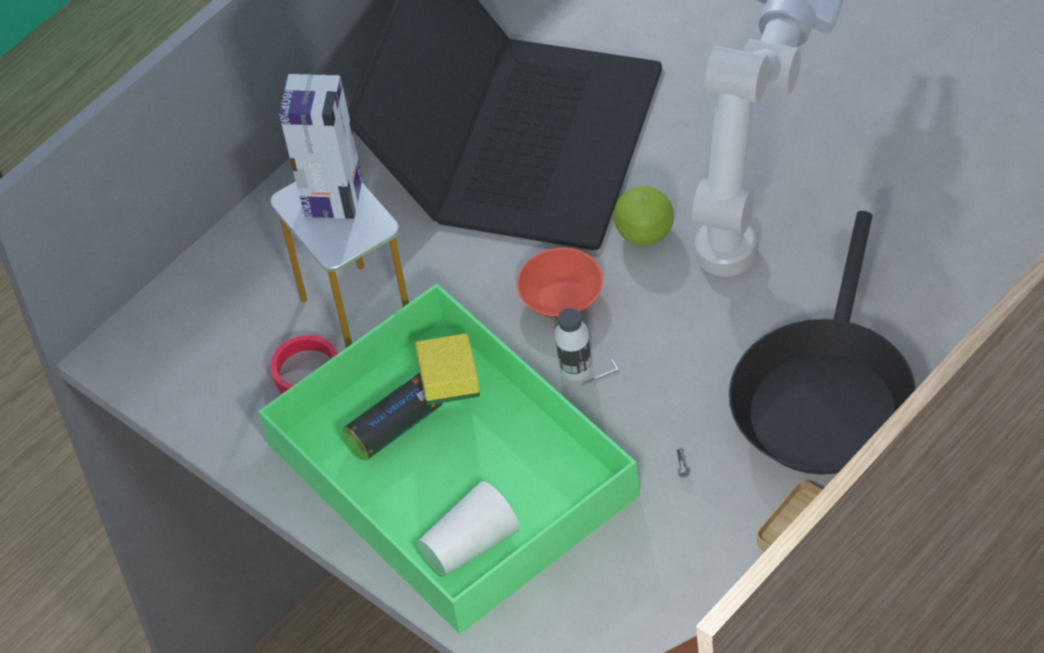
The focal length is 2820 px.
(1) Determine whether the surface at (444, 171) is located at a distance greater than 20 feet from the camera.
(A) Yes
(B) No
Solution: (B)
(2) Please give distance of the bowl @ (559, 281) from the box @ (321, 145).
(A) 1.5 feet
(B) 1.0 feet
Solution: (A)
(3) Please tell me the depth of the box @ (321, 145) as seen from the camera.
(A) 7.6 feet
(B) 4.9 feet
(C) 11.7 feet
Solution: (C)
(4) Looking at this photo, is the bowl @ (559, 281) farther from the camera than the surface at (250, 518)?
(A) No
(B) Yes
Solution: (A)
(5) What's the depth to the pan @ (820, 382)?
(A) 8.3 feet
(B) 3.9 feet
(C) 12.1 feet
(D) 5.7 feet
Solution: (C)
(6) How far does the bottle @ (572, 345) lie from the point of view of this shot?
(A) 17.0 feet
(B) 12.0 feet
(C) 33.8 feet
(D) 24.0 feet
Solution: (B)
